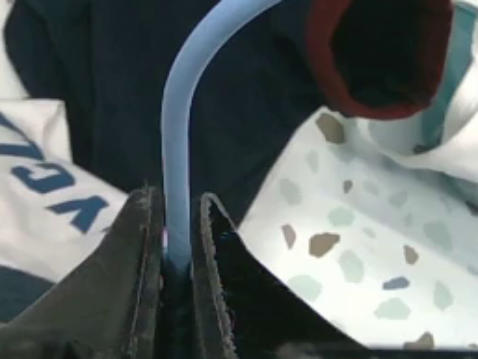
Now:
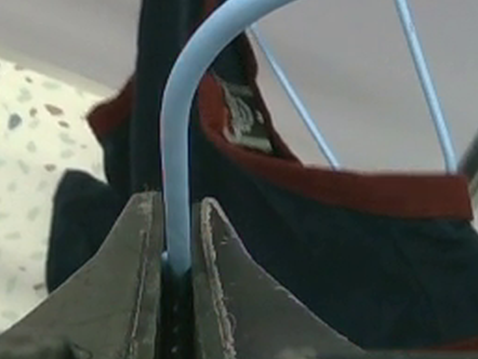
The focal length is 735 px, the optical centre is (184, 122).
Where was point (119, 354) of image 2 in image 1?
on the gripper
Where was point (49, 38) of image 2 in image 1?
out of view
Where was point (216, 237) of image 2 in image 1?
on the gripper
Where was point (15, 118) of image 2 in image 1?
out of view
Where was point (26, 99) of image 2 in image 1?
out of view
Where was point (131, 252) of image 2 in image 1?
on the gripper
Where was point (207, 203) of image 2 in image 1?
on the gripper
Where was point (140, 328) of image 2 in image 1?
on the gripper
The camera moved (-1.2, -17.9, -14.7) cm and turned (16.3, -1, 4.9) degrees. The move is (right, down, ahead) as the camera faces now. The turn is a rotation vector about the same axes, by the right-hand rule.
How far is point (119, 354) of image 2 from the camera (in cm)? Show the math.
Same point in image 1: it moves with the camera, so can't triangulate
Depth ≈ 7.0 cm
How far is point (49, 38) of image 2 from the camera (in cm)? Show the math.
Same point in image 1: out of view, so can't triangulate
Depth ≈ 83.0 cm
